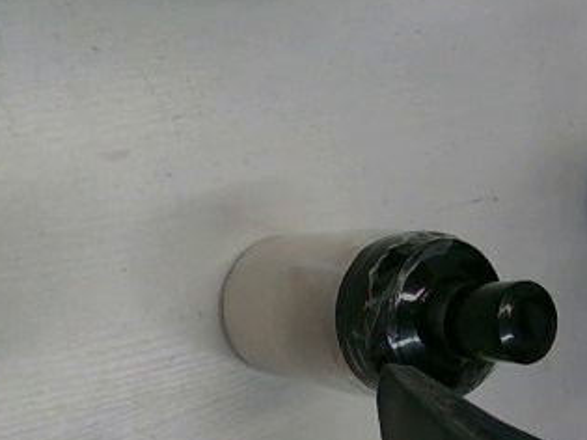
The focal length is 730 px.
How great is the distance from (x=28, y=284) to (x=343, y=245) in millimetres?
125

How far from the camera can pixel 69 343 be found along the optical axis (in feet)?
0.95

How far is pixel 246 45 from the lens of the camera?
34.2 cm

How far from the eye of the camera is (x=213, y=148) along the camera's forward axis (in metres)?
0.33

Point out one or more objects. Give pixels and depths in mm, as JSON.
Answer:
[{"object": "dark-capped bottle", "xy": [364, 306], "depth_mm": 242}]

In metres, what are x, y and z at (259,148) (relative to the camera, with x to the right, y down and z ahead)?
(-0.016, -0.033, 0.342)

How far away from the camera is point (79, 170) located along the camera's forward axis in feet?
0.97

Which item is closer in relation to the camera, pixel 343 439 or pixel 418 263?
pixel 418 263

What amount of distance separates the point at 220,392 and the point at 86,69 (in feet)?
0.50

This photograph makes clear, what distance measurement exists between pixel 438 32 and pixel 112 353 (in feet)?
0.78

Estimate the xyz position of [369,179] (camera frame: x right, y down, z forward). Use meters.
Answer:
(0.037, -0.019, 0.374)

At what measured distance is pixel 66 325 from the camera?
0.950 ft

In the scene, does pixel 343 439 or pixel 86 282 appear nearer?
pixel 86 282

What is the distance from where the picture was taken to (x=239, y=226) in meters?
0.33

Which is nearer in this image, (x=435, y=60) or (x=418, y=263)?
(x=418, y=263)

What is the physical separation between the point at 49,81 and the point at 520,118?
26.2 centimetres

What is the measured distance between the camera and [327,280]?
0.26m

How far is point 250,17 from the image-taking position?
344 millimetres
